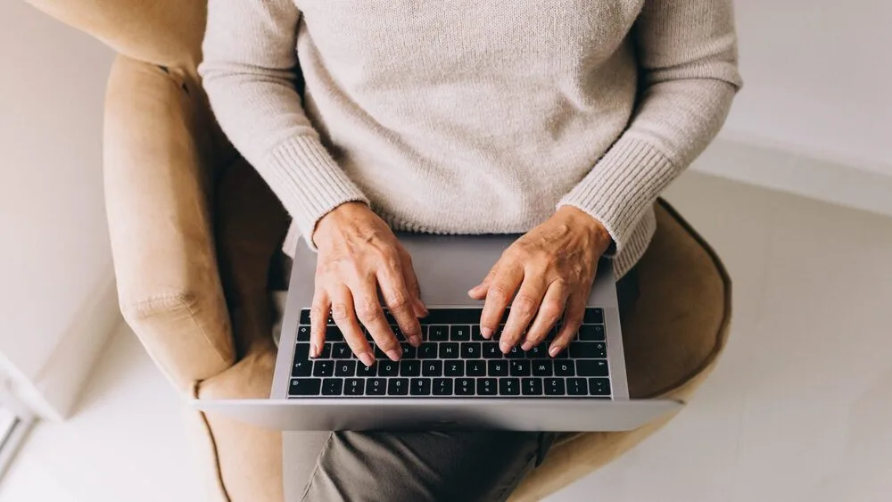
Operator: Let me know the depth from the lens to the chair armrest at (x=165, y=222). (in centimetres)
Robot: Around 83.3 cm.
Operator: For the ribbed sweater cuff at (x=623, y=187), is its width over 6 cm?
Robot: Yes.
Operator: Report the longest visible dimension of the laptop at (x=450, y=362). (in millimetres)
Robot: Around 362 mm.
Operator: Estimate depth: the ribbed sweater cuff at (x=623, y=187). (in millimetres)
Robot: Around 843 mm.
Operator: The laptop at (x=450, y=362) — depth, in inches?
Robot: Around 31.0 in.
